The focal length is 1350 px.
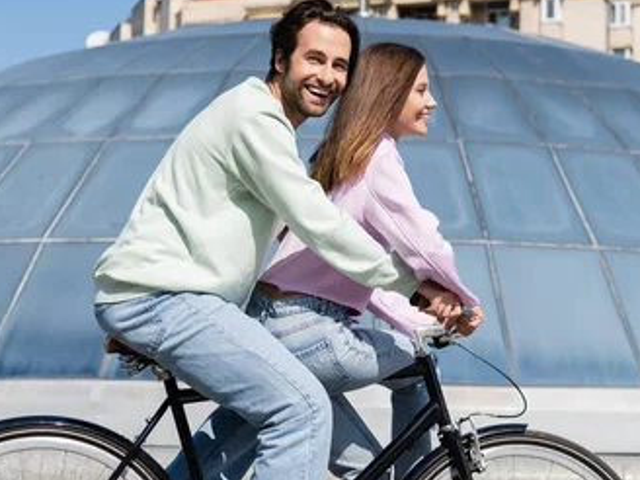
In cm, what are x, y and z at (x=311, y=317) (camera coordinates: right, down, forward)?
(-3, 23, 398)

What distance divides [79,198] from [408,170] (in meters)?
2.58

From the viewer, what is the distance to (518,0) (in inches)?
2147

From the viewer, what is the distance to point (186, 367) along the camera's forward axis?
3.75 meters

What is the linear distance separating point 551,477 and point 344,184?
3.47 ft

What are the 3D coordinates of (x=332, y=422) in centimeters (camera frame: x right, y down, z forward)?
(4, 52, 387)

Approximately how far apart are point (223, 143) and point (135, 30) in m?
72.1

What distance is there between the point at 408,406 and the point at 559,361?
5211 millimetres

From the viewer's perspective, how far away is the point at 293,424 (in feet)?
12.0

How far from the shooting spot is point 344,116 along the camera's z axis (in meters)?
4.10

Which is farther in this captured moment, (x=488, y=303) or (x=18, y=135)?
(x=18, y=135)

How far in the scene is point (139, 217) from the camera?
12.7 ft

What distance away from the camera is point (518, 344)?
30.3ft

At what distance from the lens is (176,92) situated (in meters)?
12.1

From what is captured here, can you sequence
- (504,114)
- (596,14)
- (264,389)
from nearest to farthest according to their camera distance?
(264,389)
(504,114)
(596,14)

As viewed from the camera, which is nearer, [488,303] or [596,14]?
[488,303]

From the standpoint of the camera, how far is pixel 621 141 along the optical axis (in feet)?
37.8

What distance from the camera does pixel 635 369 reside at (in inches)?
359

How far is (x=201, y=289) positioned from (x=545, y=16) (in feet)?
172

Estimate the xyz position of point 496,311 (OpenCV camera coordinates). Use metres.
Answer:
(1.23, 0.50, 9.39)

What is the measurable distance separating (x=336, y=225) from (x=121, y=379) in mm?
5585

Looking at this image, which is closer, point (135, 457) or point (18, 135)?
point (135, 457)

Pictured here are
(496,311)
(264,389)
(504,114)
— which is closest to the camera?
(264,389)
